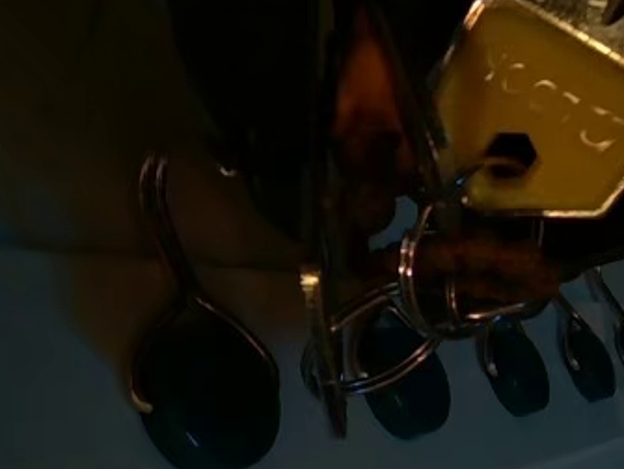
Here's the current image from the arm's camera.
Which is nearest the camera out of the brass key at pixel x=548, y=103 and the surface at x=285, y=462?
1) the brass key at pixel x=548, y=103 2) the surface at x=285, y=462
1

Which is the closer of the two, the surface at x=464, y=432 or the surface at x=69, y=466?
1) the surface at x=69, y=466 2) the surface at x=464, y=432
1

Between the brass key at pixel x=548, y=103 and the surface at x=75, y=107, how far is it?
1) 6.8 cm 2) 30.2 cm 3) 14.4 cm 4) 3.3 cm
1

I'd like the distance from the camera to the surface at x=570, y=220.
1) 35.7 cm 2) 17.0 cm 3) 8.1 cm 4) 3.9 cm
3

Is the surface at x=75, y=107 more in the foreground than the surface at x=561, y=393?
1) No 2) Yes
2

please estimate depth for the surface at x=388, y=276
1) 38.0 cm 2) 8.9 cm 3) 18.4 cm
2

